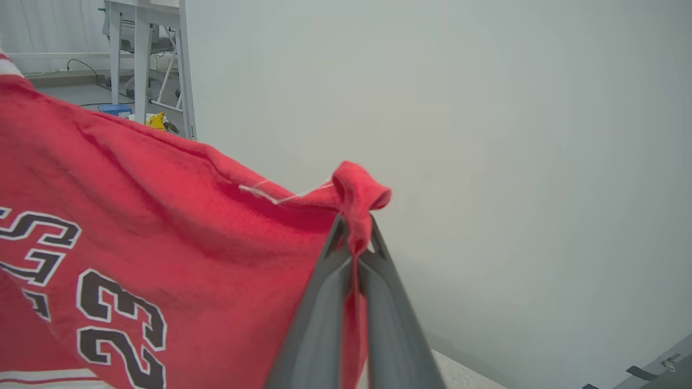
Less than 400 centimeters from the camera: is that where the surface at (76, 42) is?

yes

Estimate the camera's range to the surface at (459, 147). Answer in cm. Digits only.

46.7

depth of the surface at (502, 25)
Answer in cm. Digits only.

37.4

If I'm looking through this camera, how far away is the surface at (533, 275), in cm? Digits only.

48.6

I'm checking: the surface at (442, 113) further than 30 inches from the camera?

no

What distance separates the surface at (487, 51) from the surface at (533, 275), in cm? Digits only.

40.4

